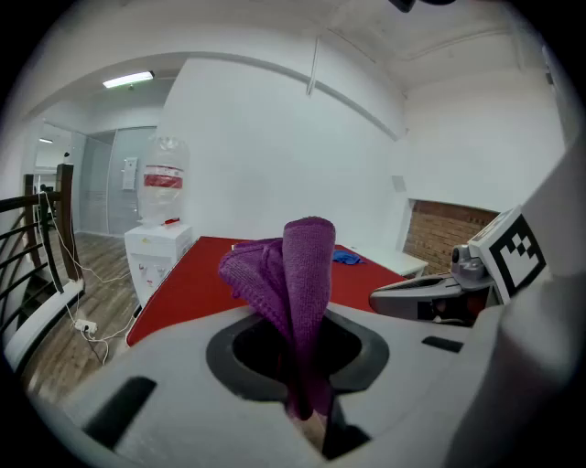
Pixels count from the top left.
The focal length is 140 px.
<question>Compared with pixel (377, 247), is pixel (352, 169) farther from the camera?</question>
<answer>no</answer>
<question>Estimate depth: the purple cloth. (in m) Tell me briefly.</question>
<answer>The depth at the purple cloth is 0.079 m.</answer>
